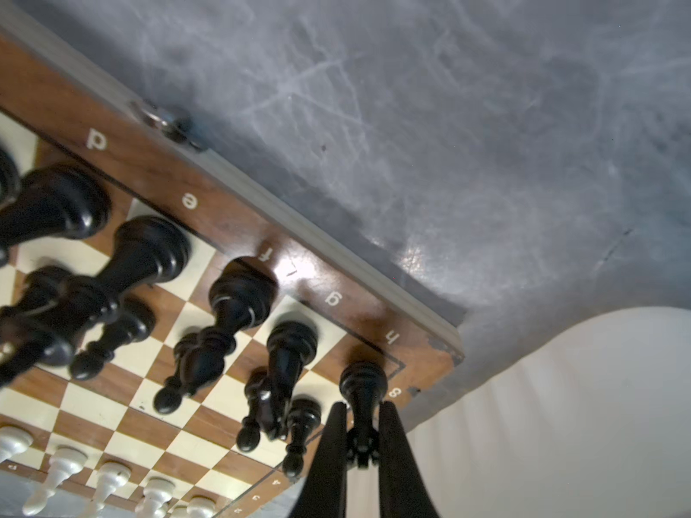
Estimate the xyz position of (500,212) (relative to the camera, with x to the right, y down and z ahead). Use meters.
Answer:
(0.052, -0.015, 0.093)

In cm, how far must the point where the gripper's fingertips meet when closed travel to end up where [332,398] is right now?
3.3

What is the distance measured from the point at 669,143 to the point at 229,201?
5.03 inches

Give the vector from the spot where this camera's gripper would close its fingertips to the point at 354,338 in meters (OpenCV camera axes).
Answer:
(-0.001, -0.021, 0.012)

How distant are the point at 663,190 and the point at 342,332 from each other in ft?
0.367

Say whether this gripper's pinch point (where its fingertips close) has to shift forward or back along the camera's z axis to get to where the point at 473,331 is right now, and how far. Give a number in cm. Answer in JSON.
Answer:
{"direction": "forward", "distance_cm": 2.4}

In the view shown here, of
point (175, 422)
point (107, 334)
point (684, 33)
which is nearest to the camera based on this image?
point (684, 33)

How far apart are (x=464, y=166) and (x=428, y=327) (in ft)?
0.176

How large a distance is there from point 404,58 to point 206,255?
8.0 centimetres

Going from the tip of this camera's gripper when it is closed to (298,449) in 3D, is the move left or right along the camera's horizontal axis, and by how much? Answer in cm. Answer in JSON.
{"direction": "left", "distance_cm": 2.3}

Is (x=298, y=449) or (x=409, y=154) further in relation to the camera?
(x=298, y=449)

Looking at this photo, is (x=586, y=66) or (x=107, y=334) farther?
(x=107, y=334)

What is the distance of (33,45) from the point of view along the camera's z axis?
72 mm

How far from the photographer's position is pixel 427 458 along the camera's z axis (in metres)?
0.136

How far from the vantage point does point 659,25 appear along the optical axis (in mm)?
65

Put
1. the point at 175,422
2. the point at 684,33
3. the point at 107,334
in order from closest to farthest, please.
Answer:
the point at 684,33 < the point at 107,334 < the point at 175,422

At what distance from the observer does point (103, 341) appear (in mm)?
98

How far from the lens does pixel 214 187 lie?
0.084m

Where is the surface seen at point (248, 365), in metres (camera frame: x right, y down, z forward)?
(-0.038, 0.040, 0.120)

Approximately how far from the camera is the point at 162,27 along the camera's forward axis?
0.256 ft

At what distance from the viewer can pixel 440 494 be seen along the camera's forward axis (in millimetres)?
117

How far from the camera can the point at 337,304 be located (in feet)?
0.328

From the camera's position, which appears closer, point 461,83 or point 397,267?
point 461,83

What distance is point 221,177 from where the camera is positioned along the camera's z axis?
8.7cm

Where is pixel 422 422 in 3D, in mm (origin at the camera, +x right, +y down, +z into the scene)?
(41, 81, 155)

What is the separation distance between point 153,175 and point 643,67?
134 mm

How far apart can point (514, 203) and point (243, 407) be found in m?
0.135
